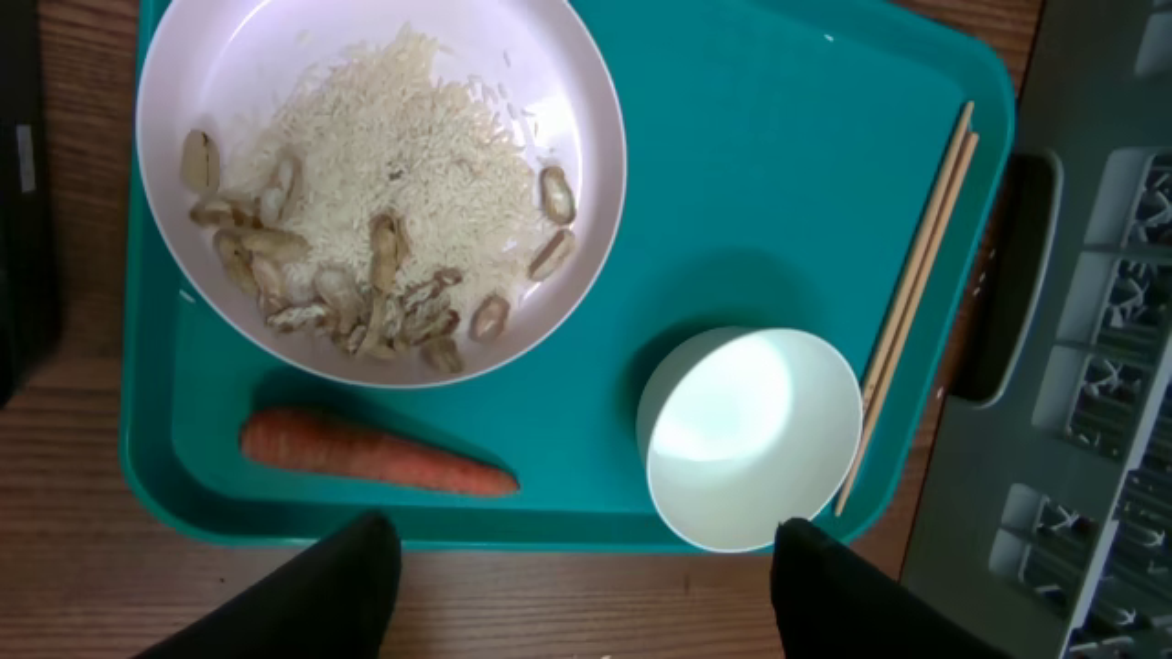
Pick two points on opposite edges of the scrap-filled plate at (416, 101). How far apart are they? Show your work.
Actual span ≈ 18.4 cm
Edge pixels: (147, 194), (623, 194)
Apparent span = 623 - 147 = 476 px
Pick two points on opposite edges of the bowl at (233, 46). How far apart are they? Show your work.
Actual span ≈ 18.4 cm
Edge pixels: (147, 194), (623, 194)
Apparent span = 623 - 147 = 476 px
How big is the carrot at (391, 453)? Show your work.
Actual span ≈ 11.4 cm
Edge pixels: (243, 432), (498, 469)
Apparent span = sqrt((498 - 243)^2 + (469 - 432)^2) = 258 px
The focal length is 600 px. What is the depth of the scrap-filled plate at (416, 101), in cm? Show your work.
Depth = focal length * actual span / apparent span = 600 * 18.4 / 476 = 23.2 cm
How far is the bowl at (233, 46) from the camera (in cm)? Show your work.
Depth = focal length * actual span / apparent span = 600 * 18.4 / 476 = 23.2 cm
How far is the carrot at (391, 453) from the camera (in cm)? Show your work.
Depth = focal length * actual span / apparent span = 600 * 11.4 / 258 = 26.5 cm
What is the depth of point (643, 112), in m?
0.281
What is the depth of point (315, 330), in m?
0.249
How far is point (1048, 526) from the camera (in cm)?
32.3
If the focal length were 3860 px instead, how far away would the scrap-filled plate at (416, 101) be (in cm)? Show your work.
Depth = focal length * actual span / apparent span = 3860 * 18.4 / 476 = 149.2 cm
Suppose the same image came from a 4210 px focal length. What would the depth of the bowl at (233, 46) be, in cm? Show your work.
Depth = focal length * actual span / apparent span = 4210 * 18.4 / 476 = 162.7 cm
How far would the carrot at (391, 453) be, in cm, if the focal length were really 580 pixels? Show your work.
Depth = focal length * actual span / apparent span = 580 * 11.4 / 258 = 25.6 cm
